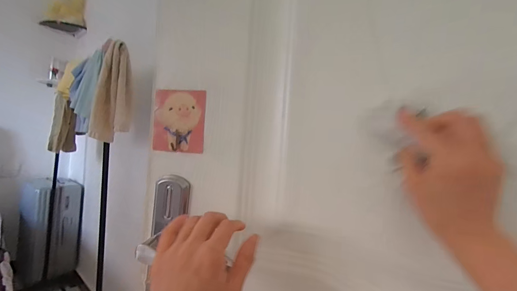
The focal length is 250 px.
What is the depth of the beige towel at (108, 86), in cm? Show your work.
Edges: (121, 40), (107, 142)
Physical span ~ 38.6 cm
Span in the image = sqrt((121 - 107)**2 + (142 - 40)**2) = 103 px
Distance = focal length * physical span / span in the image = 250 * 38.6 / 103 = 93.7 cm
